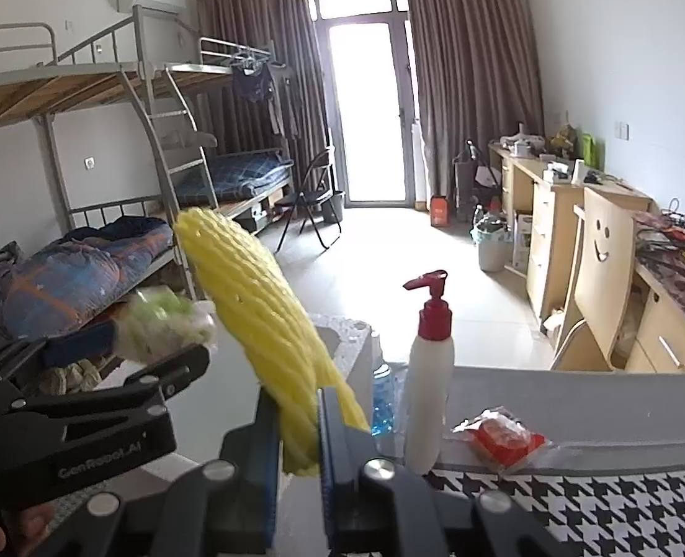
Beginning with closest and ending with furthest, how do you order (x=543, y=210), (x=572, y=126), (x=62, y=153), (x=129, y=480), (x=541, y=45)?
(x=129, y=480) → (x=543, y=210) → (x=62, y=153) → (x=572, y=126) → (x=541, y=45)

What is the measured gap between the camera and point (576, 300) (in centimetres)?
117.1

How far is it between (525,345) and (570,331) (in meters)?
0.478

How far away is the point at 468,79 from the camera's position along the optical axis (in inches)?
118.85

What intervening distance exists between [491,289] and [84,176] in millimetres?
2859

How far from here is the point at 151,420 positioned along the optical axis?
0.385 ft

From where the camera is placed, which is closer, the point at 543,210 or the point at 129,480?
the point at 129,480

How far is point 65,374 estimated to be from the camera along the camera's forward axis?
4.283 feet

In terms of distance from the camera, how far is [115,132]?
8.127 ft

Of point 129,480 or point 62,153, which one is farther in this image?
point 62,153

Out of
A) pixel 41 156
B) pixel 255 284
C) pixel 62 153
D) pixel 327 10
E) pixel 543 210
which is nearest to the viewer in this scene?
pixel 255 284

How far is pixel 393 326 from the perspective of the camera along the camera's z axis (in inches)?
75.70

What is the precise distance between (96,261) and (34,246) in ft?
3.785

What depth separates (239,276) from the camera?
0.387ft

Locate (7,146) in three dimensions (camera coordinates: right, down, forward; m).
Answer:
(-1.997, -0.862, 1.542)

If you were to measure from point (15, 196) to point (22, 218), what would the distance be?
0.155m

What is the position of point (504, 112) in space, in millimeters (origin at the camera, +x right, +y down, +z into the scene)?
(1526, -1527, 3061)

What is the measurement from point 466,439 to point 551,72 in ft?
10.801

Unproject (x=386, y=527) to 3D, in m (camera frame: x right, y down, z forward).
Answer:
(0.010, 0.048, 0.062)

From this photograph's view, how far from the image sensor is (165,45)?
289.0 centimetres

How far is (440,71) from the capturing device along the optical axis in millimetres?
3045

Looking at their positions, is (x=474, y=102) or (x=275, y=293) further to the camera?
(x=474, y=102)

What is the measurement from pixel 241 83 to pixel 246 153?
3.768 feet
